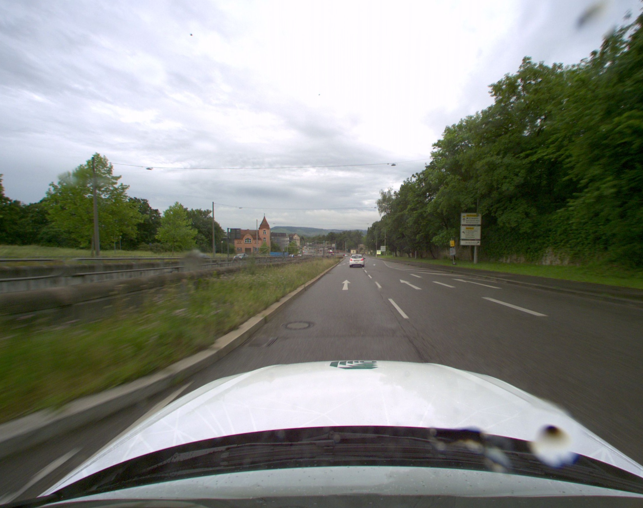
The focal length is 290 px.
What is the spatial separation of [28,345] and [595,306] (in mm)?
11226

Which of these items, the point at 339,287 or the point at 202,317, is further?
the point at 339,287

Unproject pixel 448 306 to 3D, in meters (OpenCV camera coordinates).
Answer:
(3.56, 1.45, 7.63)

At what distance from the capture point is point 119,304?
5087mm

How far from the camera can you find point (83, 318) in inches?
189

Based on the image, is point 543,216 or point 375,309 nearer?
point 375,309

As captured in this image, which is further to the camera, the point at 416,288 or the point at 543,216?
the point at 543,216

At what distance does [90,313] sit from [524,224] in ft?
82.0

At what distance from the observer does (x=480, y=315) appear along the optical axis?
6.43 metres

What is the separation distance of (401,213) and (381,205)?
1139 cm

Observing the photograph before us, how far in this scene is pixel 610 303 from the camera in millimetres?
7431

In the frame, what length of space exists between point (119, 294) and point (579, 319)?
9036 mm

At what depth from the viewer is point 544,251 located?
68.5ft

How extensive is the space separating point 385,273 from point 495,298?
42.4 feet

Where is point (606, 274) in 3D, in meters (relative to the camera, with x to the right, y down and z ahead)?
(14.23, 1.00, 12.81)

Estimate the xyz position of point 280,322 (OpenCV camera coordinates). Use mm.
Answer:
(-868, 1514, 6542)

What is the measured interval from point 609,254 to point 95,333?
21222 millimetres

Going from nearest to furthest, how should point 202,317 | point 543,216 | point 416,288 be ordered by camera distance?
point 202,317 < point 416,288 < point 543,216

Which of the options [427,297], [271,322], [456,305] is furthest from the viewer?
[427,297]

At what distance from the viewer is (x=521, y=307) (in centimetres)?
714

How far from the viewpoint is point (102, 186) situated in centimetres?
3672

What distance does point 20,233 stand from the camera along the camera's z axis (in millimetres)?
51407

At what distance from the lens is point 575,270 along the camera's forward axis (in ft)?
49.0
